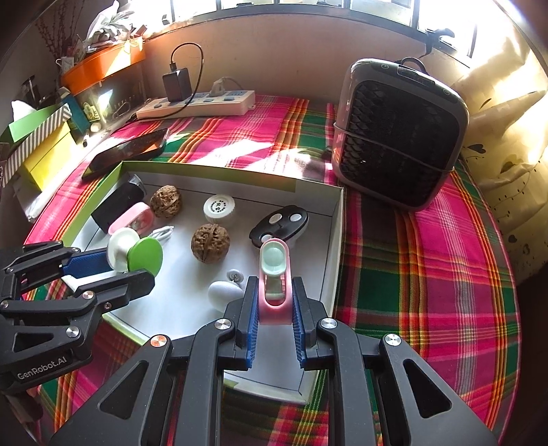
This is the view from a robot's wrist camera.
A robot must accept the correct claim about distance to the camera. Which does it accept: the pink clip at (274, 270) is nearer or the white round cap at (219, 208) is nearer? The pink clip is nearer.
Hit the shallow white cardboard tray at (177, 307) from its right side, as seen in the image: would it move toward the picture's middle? No.
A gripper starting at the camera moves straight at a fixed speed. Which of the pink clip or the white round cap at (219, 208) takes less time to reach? The pink clip.
